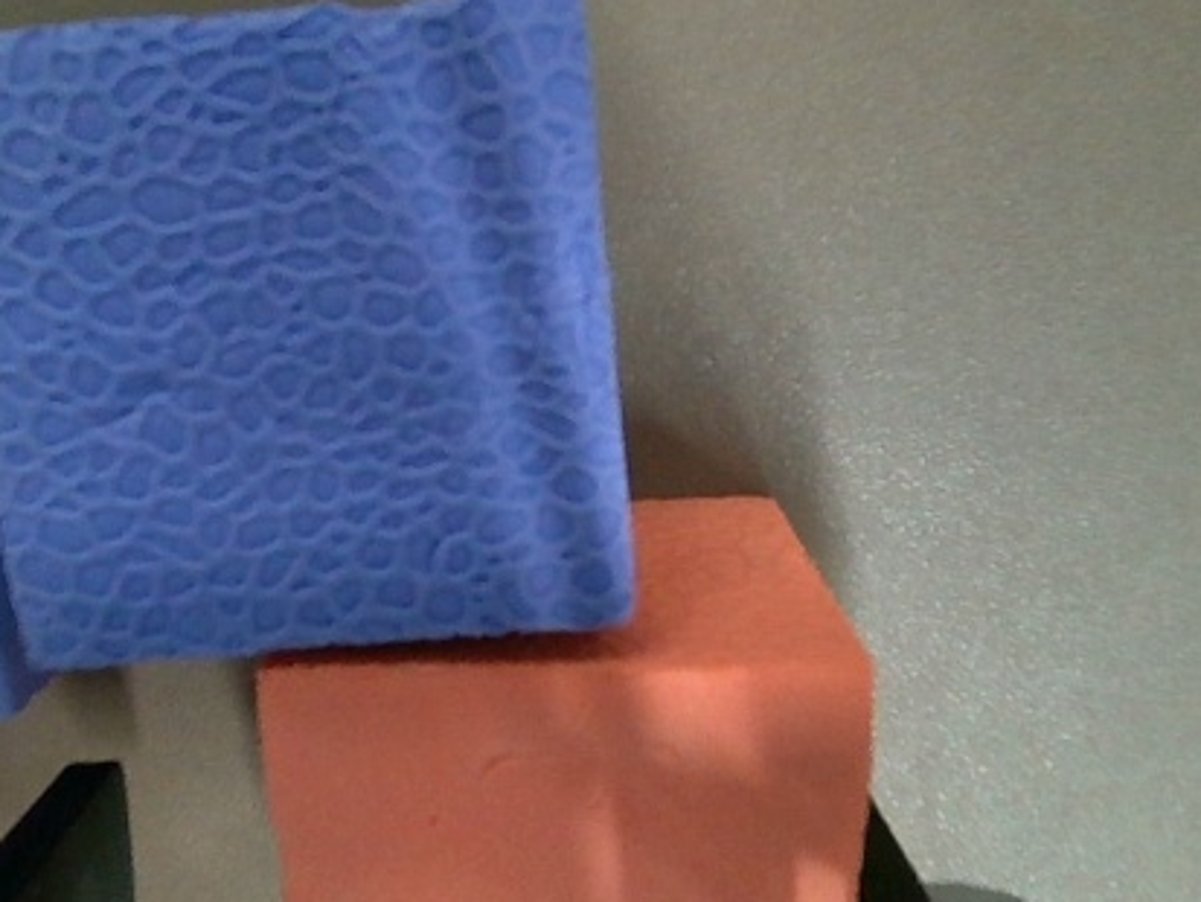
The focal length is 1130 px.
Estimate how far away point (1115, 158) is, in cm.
15.7
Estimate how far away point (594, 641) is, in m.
0.111
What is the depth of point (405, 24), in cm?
9.6
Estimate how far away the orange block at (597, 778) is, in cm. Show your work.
Actual size ~ 5.8 cm
Opposite edges: (268, 778), (868, 778)
Size in pixels = 868 - 268 = 600 px
Depth = focal length * actual size / size in pixels = 1130 * 5.8 / 600 = 10.9 cm
